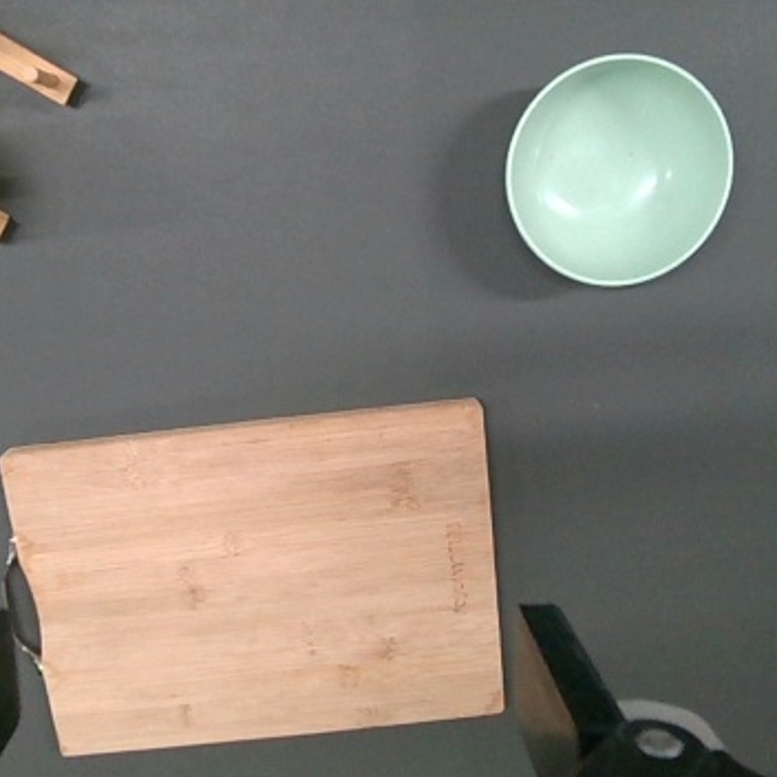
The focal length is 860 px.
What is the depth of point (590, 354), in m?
0.580
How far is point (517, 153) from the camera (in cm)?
52.4
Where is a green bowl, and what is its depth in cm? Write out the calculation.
Pixel: (621, 151)
Opposite edges: (619, 56), (619, 285)
Apparent size = 285 - 56 = 229 px
True size ~ 13.8 cm
Depth = focal length * true size / apparent size = 860 * 13.8 / 229 = 51.8 cm
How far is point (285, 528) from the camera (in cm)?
59.1
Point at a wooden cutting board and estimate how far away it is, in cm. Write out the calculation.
Pixel: (259, 577)
Opposite edges: (37, 603), (493, 555)
Apparent size = sqrt((493 - 37)**2 + (603 - 555)**2) = 459 px
True size ~ 32.4 cm
Depth = focal length * true size / apparent size = 860 * 32.4 / 459 = 60.7 cm
